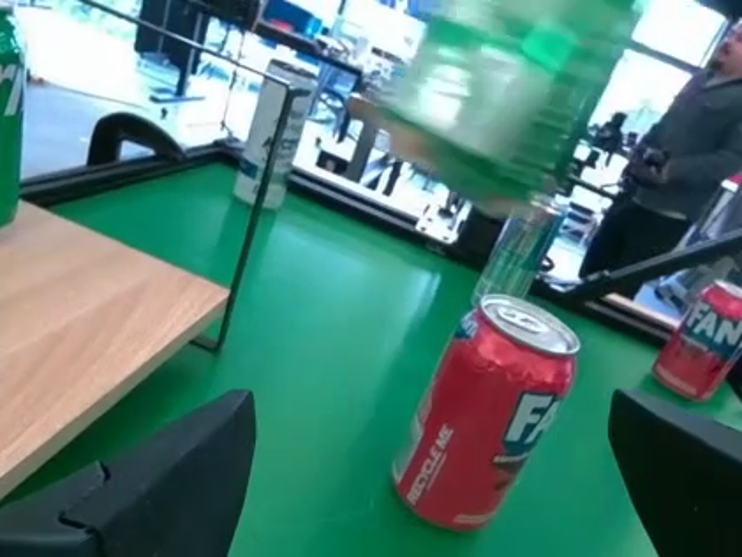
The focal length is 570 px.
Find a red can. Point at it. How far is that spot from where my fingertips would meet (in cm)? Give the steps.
Where the fingertips would meet: at (433, 416), depth ~ 11.0 cm
Red can: at (503, 381), depth ~ 27.9 cm
Forward = object depth - fingertip depth = 27.9 - 11.0 = 16.9 cm
Right of the fingertips ~ 4.9 cm
Down from the fingertips ~ 1.3 cm
Distance = sqrt(forward**2 + right**2 + down**2) = sqrt(16.9**2 + 4.9**2 + 1.3**2) = 17.6 cm
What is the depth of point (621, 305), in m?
0.806
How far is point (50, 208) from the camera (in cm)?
49.7
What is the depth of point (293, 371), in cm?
41.6
